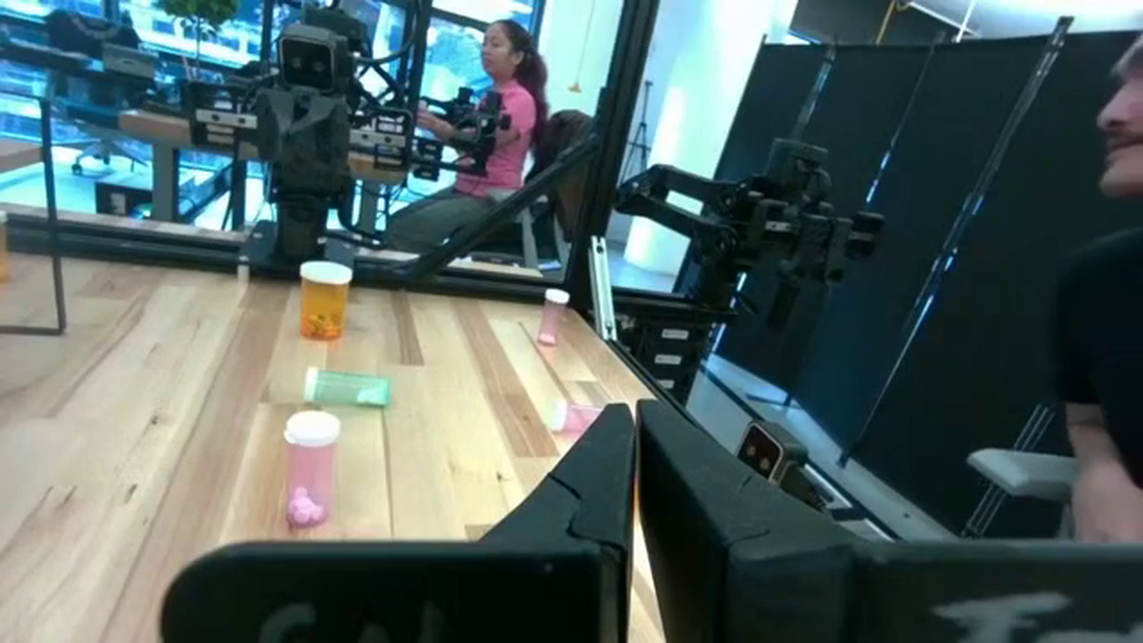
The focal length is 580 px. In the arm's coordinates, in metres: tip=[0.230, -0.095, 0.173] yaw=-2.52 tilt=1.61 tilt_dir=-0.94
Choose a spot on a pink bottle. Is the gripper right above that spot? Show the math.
Pink bottle: pixel (311, 427)
Spot straight below the gripper: below the image
Offset right in the image ≈ -0.131 m
Offset up in the image ≈ 0.183 m
Image right, in the arm's axes = (cos(yaw), sin(yaw)) = (cos(-2.52), sin(-2.52)) = (-0.813, -0.582)
Image up, in the arm's axes = (-sin(yaw), cos(yaw)) = (0.582, -0.813)
Move = offset right · image right + offset up · image up = -0.131 · (-0.813, -0.582) + 0.183 · (0.582, -0.813) = (0.213, -0.073) m
Goal = tip + move = (0.230, -0.095) + (0.213, -0.073) = (0.443, -0.168) m
Length of the move = √(0.213² + (-0.073)²) = 0.225 m
Lined up (within 0.02 m)? 0.225 ≥ 0.02, so no
